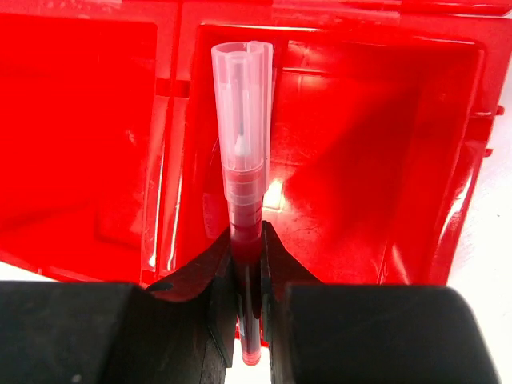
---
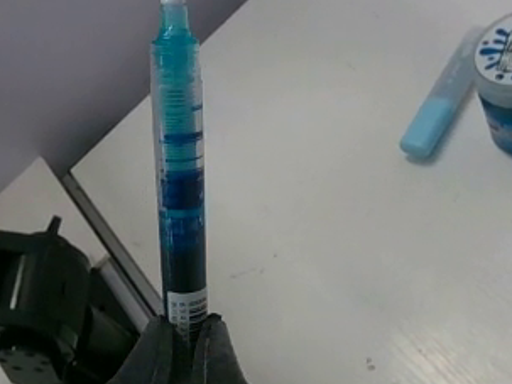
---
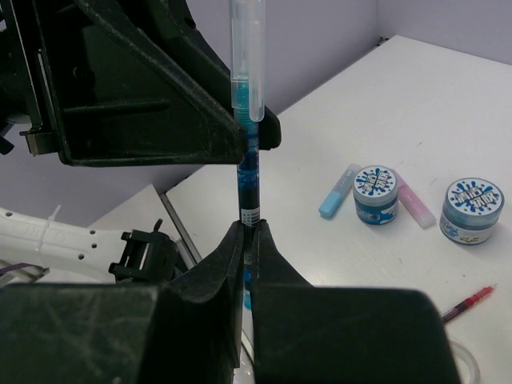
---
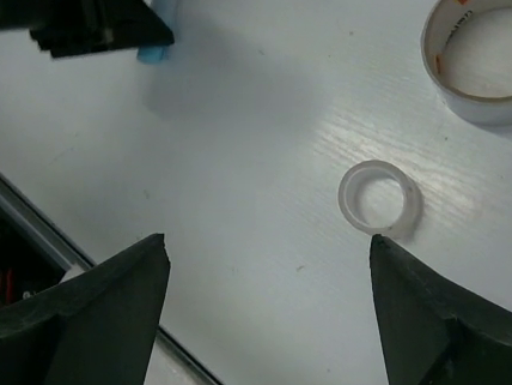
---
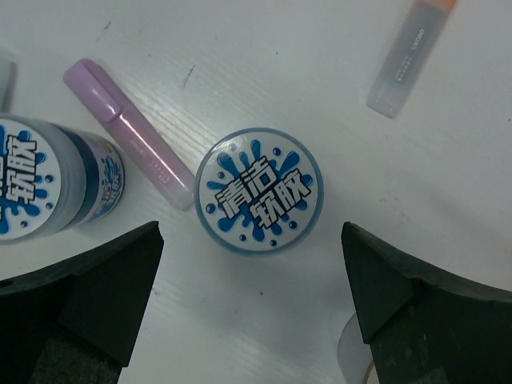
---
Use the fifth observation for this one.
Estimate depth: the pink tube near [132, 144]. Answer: 20.6 centimetres
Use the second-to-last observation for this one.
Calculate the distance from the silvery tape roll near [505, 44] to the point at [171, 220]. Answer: 28.7 centimetres
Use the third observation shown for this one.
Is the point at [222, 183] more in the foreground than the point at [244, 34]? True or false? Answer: false
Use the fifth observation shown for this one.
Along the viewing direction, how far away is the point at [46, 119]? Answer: 21.3 centimetres
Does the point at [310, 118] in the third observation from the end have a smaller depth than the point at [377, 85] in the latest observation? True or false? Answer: false
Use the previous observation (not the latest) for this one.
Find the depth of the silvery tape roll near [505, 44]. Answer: 29.0 centimetres
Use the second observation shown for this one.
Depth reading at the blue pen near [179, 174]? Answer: 12.8 centimetres
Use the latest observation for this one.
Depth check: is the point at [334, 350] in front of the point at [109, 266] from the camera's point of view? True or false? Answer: false
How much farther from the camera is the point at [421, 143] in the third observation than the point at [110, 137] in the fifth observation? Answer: 34.2 centimetres
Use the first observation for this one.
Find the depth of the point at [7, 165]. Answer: 17.7 centimetres
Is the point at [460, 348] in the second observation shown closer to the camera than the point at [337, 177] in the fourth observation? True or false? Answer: false
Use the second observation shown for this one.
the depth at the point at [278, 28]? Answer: 65.0 centimetres
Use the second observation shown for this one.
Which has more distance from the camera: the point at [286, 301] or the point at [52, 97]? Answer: the point at [52, 97]
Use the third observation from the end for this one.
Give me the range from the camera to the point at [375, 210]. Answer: 45.8 centimetres
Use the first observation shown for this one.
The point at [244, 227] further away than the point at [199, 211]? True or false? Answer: false
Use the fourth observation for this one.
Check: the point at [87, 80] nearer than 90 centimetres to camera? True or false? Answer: true
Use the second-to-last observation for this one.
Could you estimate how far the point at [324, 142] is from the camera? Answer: 34.6 centimetres
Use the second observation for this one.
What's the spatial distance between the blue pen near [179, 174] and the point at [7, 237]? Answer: 31.5 centimetres
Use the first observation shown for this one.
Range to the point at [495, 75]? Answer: 10.2 centimetres
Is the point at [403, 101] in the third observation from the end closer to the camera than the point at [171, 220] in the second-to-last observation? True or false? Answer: false
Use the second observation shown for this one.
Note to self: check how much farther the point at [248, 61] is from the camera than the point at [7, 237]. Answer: 23.4 centimetres
